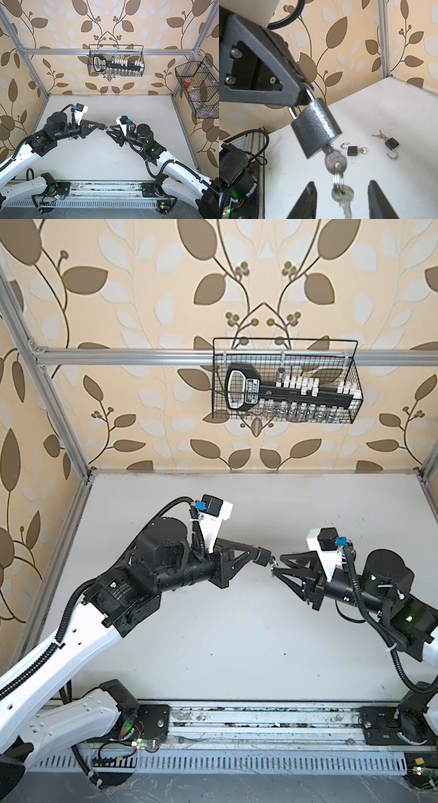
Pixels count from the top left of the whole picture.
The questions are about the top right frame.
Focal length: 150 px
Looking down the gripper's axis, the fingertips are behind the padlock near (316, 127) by 0.02 m.
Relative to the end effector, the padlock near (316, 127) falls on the left.
